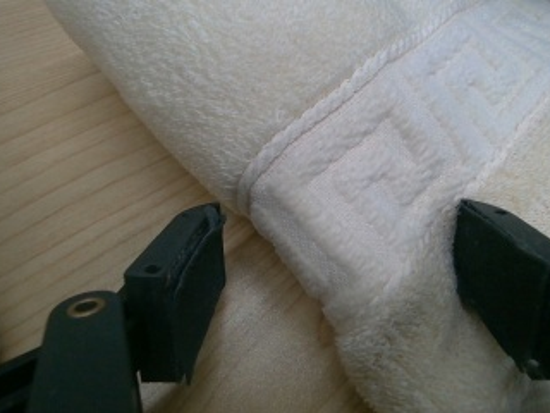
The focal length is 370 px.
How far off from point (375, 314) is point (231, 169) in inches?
1.86

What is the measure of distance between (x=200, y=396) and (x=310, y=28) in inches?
3.93

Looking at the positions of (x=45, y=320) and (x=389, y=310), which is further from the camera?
(x=45, y=320)

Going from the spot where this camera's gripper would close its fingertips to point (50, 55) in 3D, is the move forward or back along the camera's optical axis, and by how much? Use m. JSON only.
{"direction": "forward", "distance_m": 0.042}

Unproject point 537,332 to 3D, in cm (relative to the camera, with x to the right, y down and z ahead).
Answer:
(5.0, 2.4, 6.8)

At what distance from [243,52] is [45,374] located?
0.077 meters

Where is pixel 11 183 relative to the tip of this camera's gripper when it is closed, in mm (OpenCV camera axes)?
(-102, -15, 13)

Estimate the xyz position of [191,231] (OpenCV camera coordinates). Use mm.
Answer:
(-18, 5, 81)

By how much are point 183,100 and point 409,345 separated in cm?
7.9

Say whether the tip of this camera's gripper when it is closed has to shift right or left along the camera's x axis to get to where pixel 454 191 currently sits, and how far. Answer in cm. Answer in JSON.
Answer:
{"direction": "right", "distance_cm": 3.0}

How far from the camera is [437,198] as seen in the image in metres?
0.094

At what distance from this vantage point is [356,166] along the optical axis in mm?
92

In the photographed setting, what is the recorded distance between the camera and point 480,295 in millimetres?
83

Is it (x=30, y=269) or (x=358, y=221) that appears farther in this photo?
(x=30, y=269)

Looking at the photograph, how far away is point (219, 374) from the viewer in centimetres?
10.0

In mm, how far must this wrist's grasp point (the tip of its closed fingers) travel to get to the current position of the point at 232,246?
31

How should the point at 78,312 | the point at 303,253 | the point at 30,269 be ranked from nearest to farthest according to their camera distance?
the point at 78,312, the point at 303,253, the point at 30,269

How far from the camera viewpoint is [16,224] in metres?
0.119

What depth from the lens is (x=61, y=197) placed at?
12.4 centimetres

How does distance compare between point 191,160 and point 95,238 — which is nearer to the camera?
point 191,160

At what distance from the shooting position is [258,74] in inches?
3.67

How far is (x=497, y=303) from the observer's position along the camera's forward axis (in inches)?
3.05

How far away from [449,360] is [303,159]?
2.27 inches

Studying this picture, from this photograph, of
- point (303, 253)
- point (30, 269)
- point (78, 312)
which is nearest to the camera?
point (78, 312)

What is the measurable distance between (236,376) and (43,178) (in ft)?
0.293

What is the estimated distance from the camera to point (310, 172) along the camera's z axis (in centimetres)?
8.9

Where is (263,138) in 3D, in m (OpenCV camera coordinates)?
(-0.003, -0.016, 0.090)
